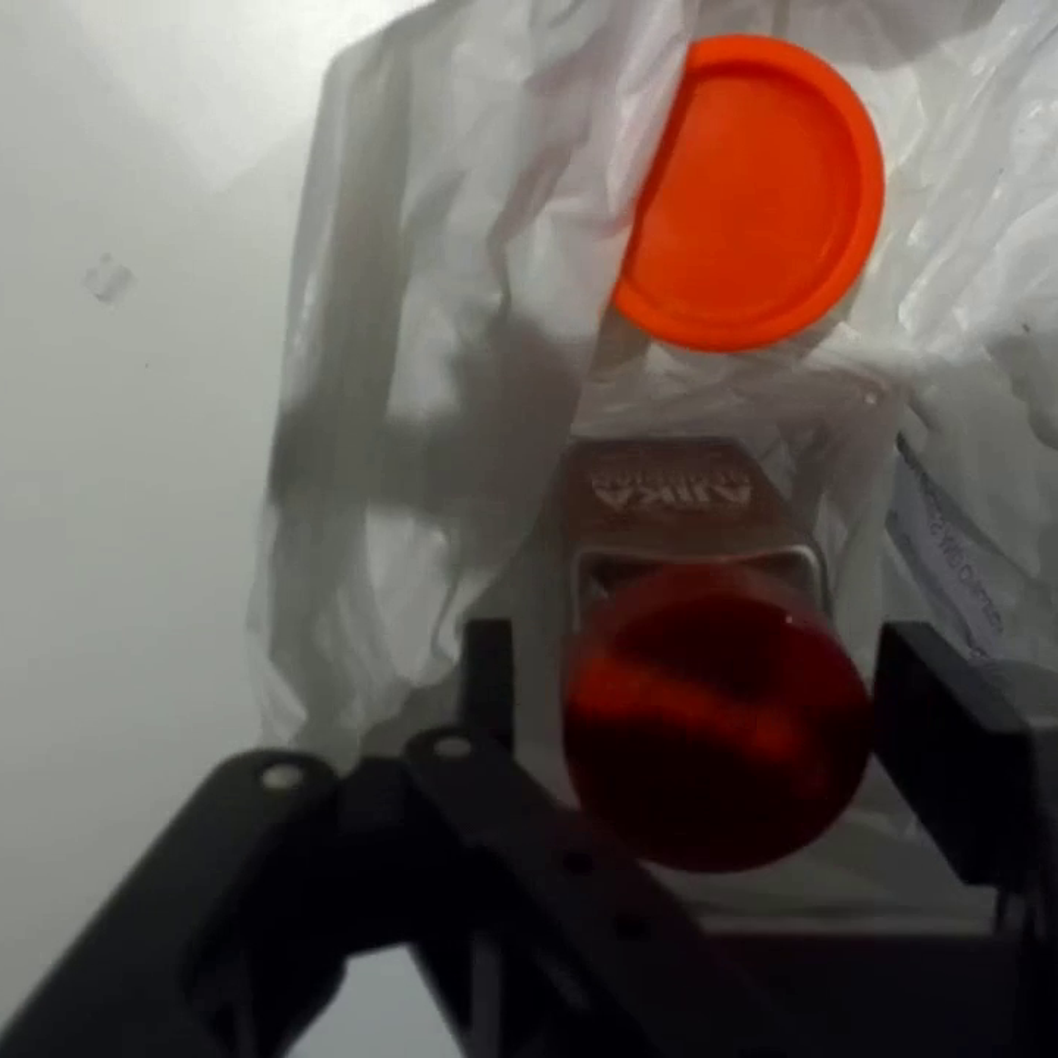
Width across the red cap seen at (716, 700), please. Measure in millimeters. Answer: approx. 42 mm
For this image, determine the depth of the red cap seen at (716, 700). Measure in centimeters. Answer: approx. 14.8 cm
